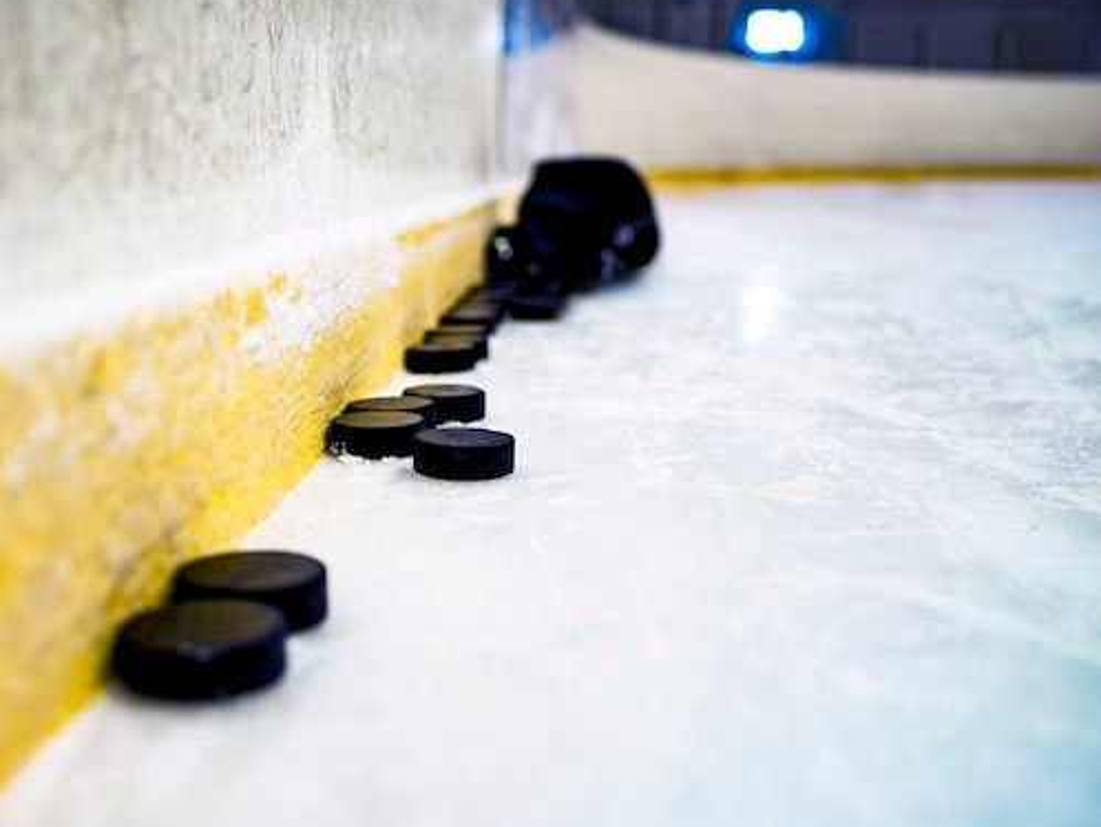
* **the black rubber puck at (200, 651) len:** 0.076 m
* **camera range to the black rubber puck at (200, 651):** 0.776 m
